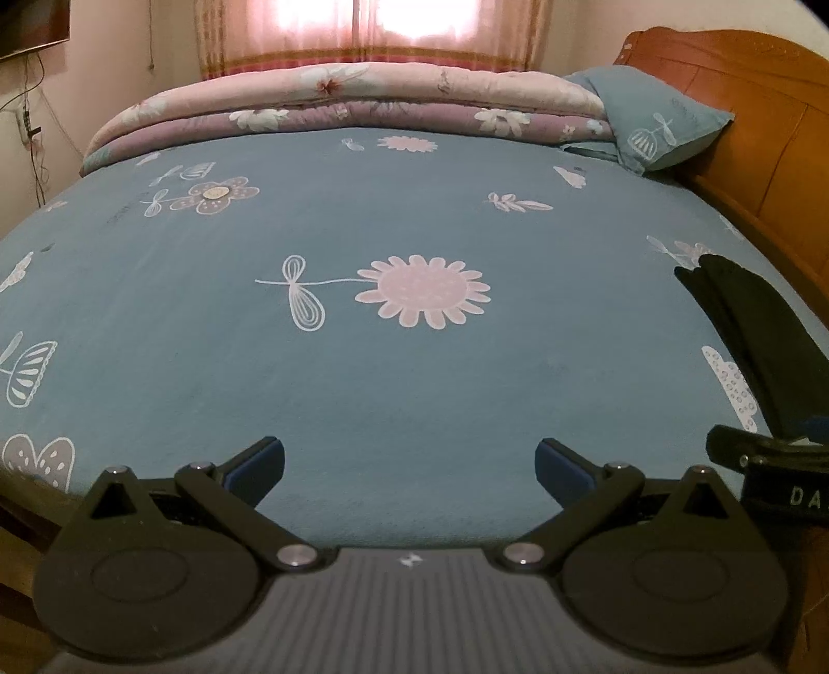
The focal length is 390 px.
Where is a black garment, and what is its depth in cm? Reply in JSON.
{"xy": [724, 293], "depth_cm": 40.2}
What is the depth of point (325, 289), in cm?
41.0
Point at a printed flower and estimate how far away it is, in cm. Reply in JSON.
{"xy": [441, 291], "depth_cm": 42.0}
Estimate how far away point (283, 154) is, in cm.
77.4
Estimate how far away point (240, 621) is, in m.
0.043
